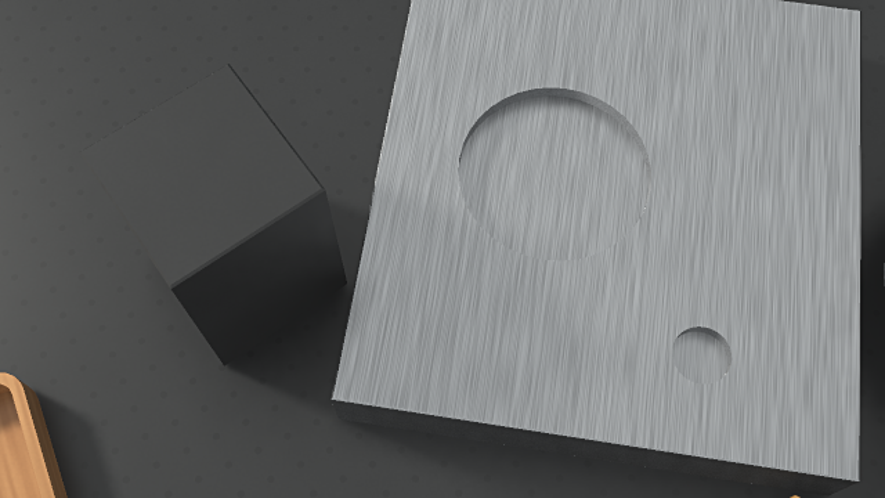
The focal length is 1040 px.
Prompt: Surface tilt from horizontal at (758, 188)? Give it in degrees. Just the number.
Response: 0

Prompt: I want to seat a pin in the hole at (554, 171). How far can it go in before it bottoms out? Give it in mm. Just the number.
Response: 5

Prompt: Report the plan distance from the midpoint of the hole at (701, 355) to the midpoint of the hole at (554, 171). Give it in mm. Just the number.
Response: 63

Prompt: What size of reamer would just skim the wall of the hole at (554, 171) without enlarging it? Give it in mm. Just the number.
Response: 53

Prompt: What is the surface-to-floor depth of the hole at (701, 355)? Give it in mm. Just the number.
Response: 4

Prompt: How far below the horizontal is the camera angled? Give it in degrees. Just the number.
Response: 68

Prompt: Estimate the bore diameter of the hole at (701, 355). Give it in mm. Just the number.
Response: 15

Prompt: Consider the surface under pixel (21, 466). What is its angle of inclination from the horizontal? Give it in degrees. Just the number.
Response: 0

